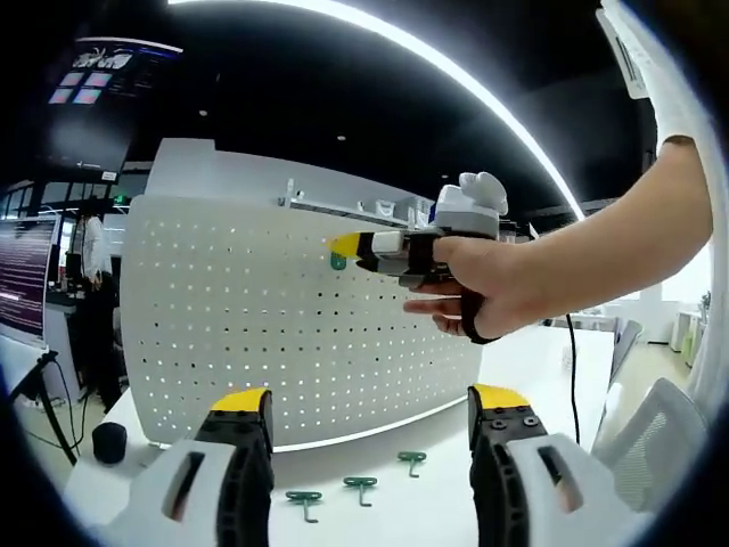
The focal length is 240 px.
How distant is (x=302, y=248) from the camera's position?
320 mm

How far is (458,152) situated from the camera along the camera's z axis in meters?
2.621

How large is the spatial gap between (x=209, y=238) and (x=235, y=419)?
0.257m

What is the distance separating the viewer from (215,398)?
25.3 cm

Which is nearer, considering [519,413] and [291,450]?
[519,413]

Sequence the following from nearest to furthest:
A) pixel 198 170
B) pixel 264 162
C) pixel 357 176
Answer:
pixel 198 170, pixel 264 162, pixel 357 176

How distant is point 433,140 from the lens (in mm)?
2468

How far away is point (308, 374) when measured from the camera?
323 millimetres

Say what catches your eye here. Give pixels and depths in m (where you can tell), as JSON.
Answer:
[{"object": "pegboard", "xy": [228, 319], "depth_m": 0.269}, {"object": "hook", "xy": [338, 262]}, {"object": "tabletop", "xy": [399, 507]}]

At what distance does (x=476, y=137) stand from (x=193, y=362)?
3.127 meters

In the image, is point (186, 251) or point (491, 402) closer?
point (491, 402)

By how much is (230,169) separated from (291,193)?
105.4 centimetres

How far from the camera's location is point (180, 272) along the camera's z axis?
0.774 ft

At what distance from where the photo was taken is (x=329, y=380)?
340mm

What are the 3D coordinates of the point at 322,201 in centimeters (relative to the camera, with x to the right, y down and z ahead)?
(-57.9, -98.7, 294.8)

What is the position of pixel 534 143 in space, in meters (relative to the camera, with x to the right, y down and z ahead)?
(1.794, -1.453, 1.821)

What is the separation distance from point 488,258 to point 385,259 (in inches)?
4.25

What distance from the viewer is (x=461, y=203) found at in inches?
8.47
